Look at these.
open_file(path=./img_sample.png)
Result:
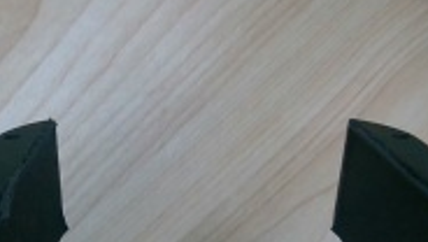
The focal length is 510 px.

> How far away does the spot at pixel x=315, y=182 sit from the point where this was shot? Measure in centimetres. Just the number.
16
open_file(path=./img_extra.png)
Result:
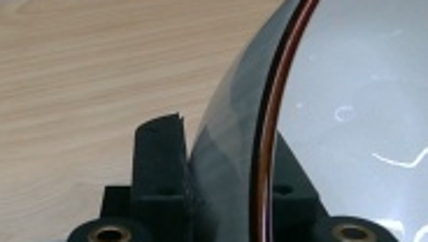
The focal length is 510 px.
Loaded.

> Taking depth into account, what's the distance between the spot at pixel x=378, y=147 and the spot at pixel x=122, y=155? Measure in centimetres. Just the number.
19
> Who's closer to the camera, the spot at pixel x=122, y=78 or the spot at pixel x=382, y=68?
spot at pixel x=382, y=68
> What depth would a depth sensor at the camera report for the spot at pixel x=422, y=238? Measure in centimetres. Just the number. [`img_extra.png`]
17
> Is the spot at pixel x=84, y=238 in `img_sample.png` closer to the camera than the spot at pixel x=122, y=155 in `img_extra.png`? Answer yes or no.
yes
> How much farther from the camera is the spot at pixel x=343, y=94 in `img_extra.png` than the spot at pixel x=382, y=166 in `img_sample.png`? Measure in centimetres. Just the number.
7
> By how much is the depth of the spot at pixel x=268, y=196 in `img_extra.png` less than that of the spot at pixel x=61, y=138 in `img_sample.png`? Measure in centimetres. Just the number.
7
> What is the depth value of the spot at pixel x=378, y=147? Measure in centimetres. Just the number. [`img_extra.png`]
17
